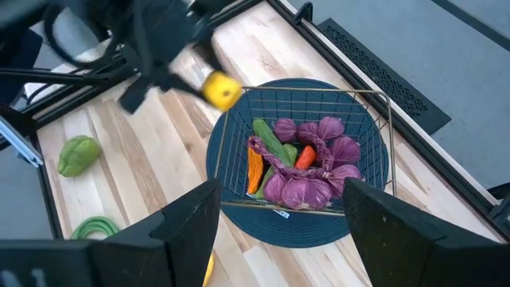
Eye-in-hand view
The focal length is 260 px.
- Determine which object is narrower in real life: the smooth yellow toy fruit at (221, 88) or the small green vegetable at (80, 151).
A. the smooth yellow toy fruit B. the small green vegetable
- A
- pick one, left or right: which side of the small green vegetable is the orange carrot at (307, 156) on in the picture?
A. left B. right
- B
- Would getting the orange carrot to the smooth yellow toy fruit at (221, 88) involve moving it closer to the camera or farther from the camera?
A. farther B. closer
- B
